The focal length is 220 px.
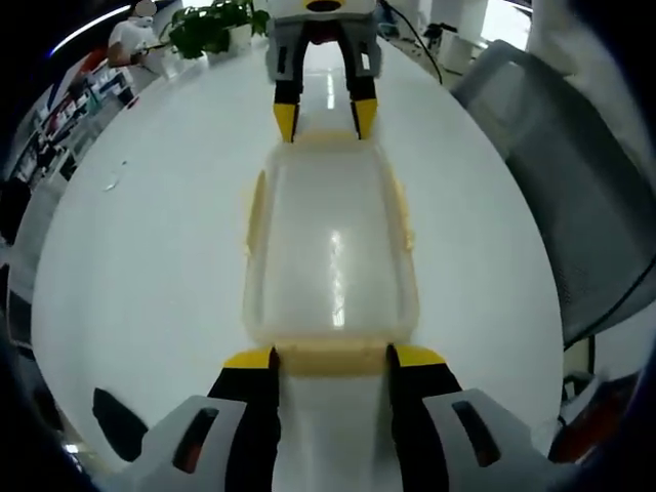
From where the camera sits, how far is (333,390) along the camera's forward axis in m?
0.114

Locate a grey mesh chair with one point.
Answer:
(559,174)

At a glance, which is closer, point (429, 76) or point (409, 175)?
point (409, 175)

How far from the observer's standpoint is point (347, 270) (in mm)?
147

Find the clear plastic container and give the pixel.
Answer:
(330, 246)

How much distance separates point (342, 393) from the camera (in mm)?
114

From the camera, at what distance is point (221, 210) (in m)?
0.171

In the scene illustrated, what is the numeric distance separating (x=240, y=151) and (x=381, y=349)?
22.7 cm

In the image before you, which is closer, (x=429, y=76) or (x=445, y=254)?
(x=445, y=254)

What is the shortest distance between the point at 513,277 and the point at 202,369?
0.259 m

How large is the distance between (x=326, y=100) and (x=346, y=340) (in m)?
0.284

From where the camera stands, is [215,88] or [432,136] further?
[215,88]

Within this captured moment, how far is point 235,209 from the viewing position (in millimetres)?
171

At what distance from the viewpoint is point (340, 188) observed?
17.7 centimetres

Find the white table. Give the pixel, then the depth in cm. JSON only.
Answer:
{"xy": [154, 256], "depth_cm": 15.4}

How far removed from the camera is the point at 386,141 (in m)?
0.206

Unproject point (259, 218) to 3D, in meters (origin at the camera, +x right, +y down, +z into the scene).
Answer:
(-0.058, -0.022, 0.164)

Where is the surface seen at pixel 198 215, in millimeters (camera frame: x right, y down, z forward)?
(-124, -29, 170)

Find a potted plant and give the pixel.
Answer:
[215,31]

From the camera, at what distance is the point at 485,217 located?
16.6 centimetres

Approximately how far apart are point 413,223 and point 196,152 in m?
0.258
